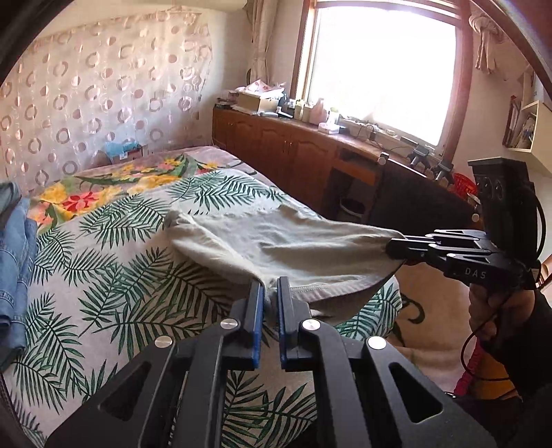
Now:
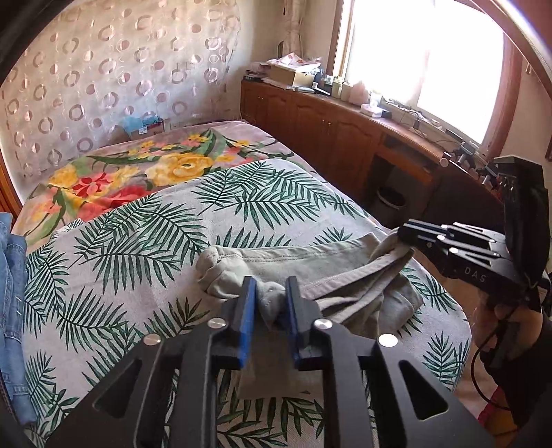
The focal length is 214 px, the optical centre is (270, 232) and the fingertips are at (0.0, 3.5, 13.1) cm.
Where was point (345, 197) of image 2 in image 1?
[287, 196]
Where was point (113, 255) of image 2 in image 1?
[110, 229]
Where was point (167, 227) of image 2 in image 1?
[148, 211]
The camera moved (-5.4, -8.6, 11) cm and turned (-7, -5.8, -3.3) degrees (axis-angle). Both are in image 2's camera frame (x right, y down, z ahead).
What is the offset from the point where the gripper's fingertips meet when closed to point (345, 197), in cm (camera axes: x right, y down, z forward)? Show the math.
Same point in image 1: (287, 196)
Lens distortion: too large to triangulate
Estimated depth: about 33.7 cm
Right of the camera: about 12.5 cm
Down from the camera: about -5.8 cm
Offset = (right, down, depth) - fingertips = (12.5, -5.8, 33.7) - (0.0, 3.5, 13.1) = (12.5, -9.3, 20.6) cm
Between the fingers? no
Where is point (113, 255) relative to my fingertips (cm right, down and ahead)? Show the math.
Same point in image 1: (110, 229)
Lens distortion: too large to triangulate
Estimated depth: about 20.4 cm
Right of the camera: about -18.7 cm
Down from the camera: about 2.8 cm
Offset = (right, down, depth) - fingertips = (-18.7, 2.8, 20.4) - (0.0, 3.5, 13.1) = (-18.7, -0.7, 7.3) cm
Between the fingers? no
